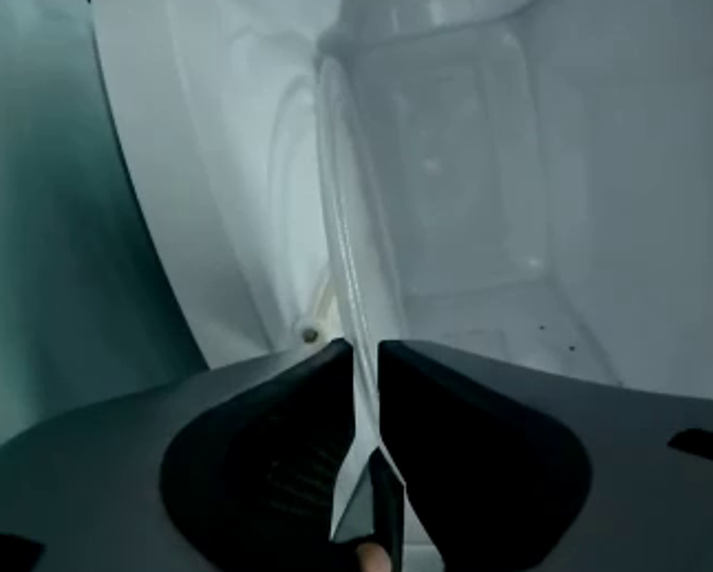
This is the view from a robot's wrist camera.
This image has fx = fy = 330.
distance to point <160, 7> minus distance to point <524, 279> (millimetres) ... -286
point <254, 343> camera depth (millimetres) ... 120
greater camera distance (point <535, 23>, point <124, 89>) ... point <535, 23>
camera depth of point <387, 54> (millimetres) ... 260
